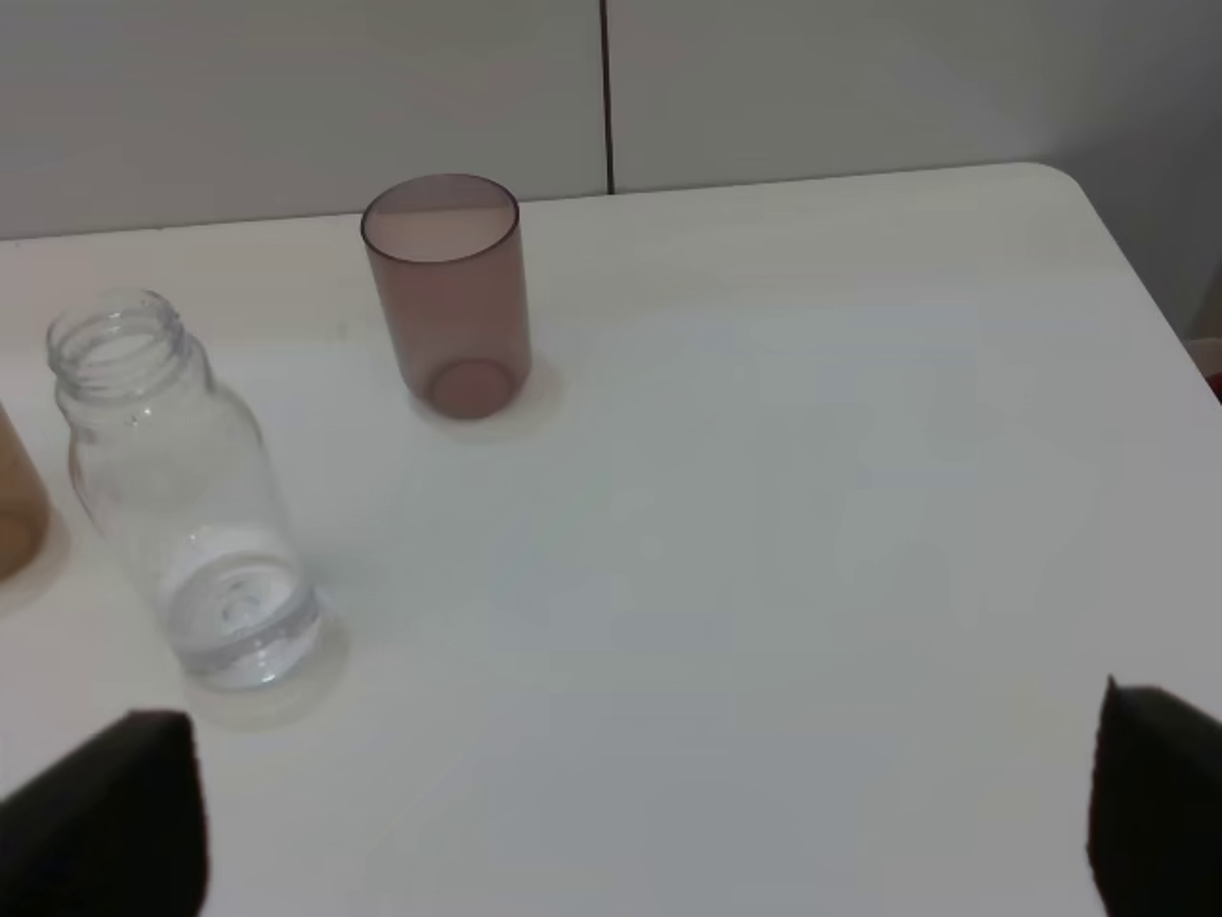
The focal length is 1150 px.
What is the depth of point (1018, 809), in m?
0.394
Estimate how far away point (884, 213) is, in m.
0.655
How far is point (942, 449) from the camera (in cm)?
51.7
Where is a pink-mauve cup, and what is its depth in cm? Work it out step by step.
Location: (449, 293)
Endpoints: (436, 177), (458, 418)
Apparent size = √((458 − 436)² + (418 − 177)²) = 242 px
True size ≈ 11.2 cm
Distance = focal length × true size ÷ apparent size = 1150 × 11.2 ÷ 242 = 53.2 cm
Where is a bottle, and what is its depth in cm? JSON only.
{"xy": [182, 493], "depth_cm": 38.5}
